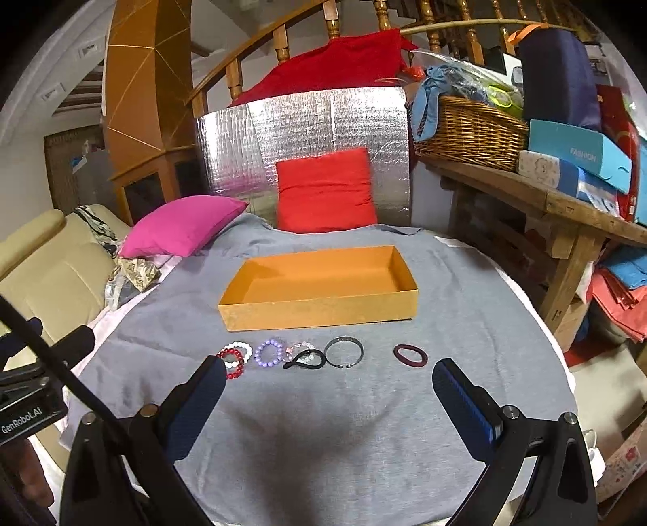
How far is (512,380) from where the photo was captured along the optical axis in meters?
0.290

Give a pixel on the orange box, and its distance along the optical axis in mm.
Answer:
(320, 313), 423 mm

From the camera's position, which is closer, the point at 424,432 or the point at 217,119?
the point at 424,432

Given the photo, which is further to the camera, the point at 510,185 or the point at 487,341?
the point at 510,185

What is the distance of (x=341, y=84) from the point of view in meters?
0.811

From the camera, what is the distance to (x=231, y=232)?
78.6 centimetres

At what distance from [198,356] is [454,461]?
0.450 m

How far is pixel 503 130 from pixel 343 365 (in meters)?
0.783

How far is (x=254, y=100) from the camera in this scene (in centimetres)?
86.3

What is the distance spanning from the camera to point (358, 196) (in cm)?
95.3

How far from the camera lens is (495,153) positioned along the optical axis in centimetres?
55.2

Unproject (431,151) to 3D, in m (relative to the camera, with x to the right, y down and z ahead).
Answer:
(0.342, -0.443, 0.692)

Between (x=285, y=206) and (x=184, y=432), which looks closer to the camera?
(x=184, y=432)

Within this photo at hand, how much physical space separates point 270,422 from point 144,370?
29.9cm

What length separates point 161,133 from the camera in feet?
2.489

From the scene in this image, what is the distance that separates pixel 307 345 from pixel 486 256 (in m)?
0.572

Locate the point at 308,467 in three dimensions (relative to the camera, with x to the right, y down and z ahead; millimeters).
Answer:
(-24, 217, 237)

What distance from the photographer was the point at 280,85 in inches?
32.76
